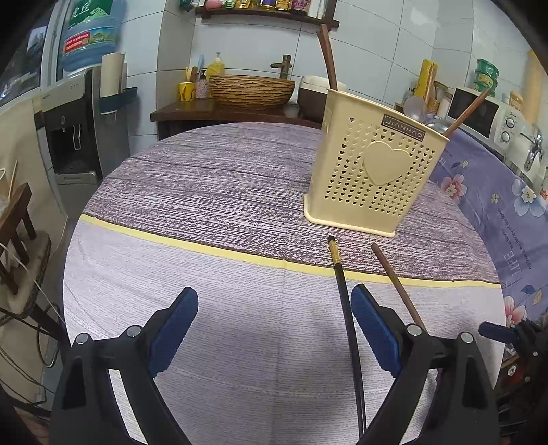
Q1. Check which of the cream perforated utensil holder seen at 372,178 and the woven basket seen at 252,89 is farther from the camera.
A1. I'd go with the woven basket.

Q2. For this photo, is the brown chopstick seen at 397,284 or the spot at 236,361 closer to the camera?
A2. The spot at 236,361 sits closer.

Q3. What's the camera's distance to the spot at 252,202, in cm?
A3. It's roughly 26.6 cm from the lens.

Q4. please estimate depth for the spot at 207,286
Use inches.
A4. I'd say 6.7 in.

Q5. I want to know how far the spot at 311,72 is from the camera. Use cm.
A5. I'd say 93.8 cm.

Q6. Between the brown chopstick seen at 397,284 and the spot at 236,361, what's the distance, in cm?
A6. That's roughly 18.2 cm.

